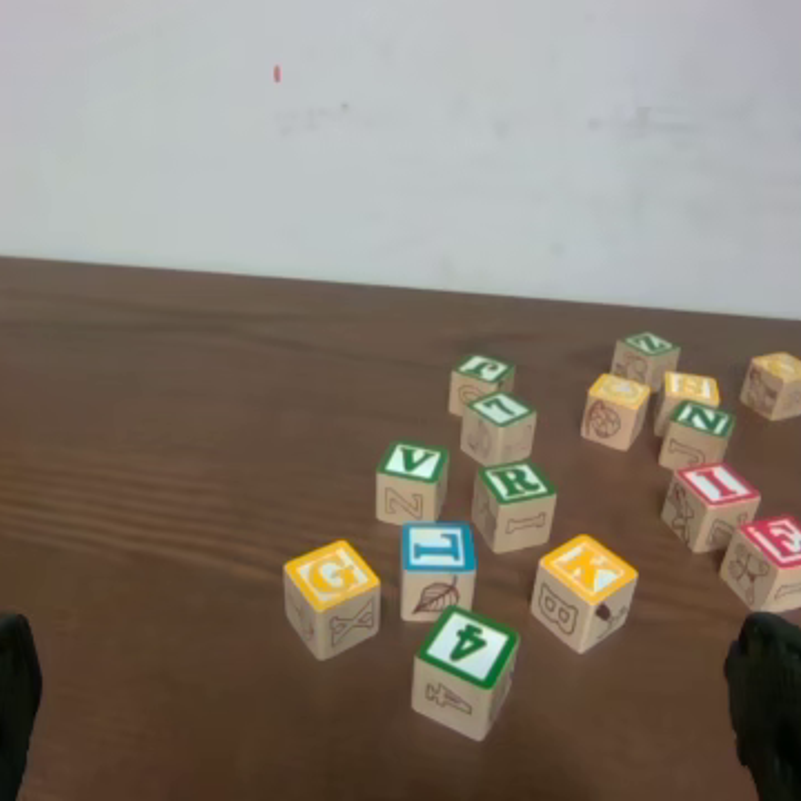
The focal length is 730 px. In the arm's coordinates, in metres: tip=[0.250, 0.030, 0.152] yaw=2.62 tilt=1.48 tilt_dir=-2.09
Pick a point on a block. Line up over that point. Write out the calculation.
Block: at (586, 579)
Going straight down, the gripper lands: below the image
Gap right in the image ≈ 0.089 m
Gap up in the image ≈ 0.149 m
Image right, in the arm's axes = (cos(yaw), sin(yaw)) = (cos(2.62), sin(2.62)) = (-0.867, 0.498)
Image up, in the arm's axes = (-sin(yaw), cos(yaw)) = (-0.498, -0.867)
Move = gap right · image right + gap up · image up = 0.089 · (-0.867, 0.498) + 0.149 · (-0.498, -0.867) = (-0.151, -0.085) m
New position = tip + move = (0.250, 0.030) + (-0.151, -0.085) = (0.099, -0.055) m
Length of the move = √((-0.151)² + (-0.085)²) = 0.173 m
Lined up already (within 0.02 m)? 0.173 ≥ 0.02, so no
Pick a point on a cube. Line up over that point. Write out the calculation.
Cube: at (463, 666)
Going straight down, the gripper lands: below the image
Gap right in the image ≈ 0.035 m
Gap up in the image ≈ 0.107 m
Image right, in the arm's axes = (cos(yaw), sin(yaw)) = (cos(2.62), sin(2.62)) = (-0.867, 0.498)
Image up, in the arm's axes = (-sin(yaw), cos(yaw)) = (-0.498, -0.867)
Move = gap right · image right + gap up · image up = 0.035 · (-0.867, 0.498) + 0.107 · (-0.498, -0.867) = (-0.084, -0.075) m
New position = tip + move = (0.250, 0.030) + (-0.084, -0.075) = (0.166, -0.045) m
Length of the move = √((-0.084)² + (-0.075)²) = 0.113 m
Lined up already (within 0.02 m)? 0.113 ≥ 0.02, so no
